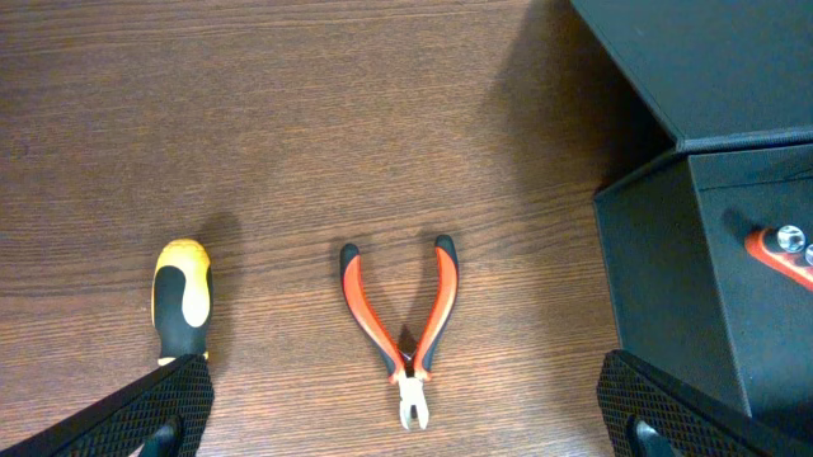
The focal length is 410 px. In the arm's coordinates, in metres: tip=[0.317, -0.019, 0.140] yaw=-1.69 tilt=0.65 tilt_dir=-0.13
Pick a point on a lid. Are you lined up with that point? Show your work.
Lid: at (713, 56)
Spot straight below the gripper: (403, 336)
Offset right in the image ~ 0.165 m
Offset up in the image ~ 0.152 m
Image right, in the arm's axes = (cos(yaw), sin(yaw)) = (cos(-1.69), sin(-1.69)) = (-0.119, -0.993)
Image up, in the arm's axes = (-sin(yaw), cos(yaw)) = (0.993, -0.119)
Move = offset right * image right + offset up * image up = 0.165 * (-0.119, -0.993) + 0.152 * (0.993, -0.119) = (0.131, -0.182) m
Goal = tip + move = (0.317, -0.019) + (0.131, -0.182) = (0.448, -0.201) m
Length of the move = sqrt(0.131**2 + (-0.182)**2) = 0.224 m
Lined up (within 0.02 m)? 0.224 >= 0.02, so no
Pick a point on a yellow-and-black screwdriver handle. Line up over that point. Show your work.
Yellow-and-black screwdriver handle: at (182, 281)
Spot straight below the gripper: (403, 336)
Offset right in the image ~ -0.116 m
Offset up in the image ~ 0.028 m
Image right, in the arm's axes = (cos(yaw), sin(yaw)) = (cos(-1.69), sin(-1.69)) = (-0.119, -0.993)
Image up, in the arm's axes = (-sin(yaw), cos(yaw)) = (0.993, -0.119)
Move = offset right * image right + offset up * image up = -0.116 * (-0.119, -0.993) + 0.028 * (0.993, -0.119) = (0.042, 0.112) m
Goal = tip + move = (0.317, -0.019) + (0.042, 0.112) = (0.359, 0.093) m
Length of the move = sqrt(0.042**2 + 0.112**2) = 0.120 m
Already lined up (within 0.02 m)? 0.120 >= 0.02, so no
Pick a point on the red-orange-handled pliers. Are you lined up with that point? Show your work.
Red-orange-handled pliers: at (410, 382)
Spot straight below the gripper: (403, 336)
Offset right in the image ~ 0.004 m
Offset up in the image ~ -0.024 m
Image right, in the arm's axes = (cos(yaw), sin(yaw)) = (cos(-1.69), sin(-1.69)) = (-0.119, -0.993)
Image up, in the arm's axes = (-sin(yaw), cos(yaw)) = (0.993, -0.119)
Move = offset right * image right + offset up * image up = 0.004 * (-0.119, -0.993) + (-0.024) * (0.993, -0.119) = (-0.024, -0.001) m
Goal = tip + move = (0.317, -0.019) + (-0.024, -0.001) = (0.293, -0.020) m
Length of the move = sqrt((-0.024)**2 + (-0.001)**2) = 0.024 m
Lined up (within 0.02 m)? 0.024 >= 0.02, so no
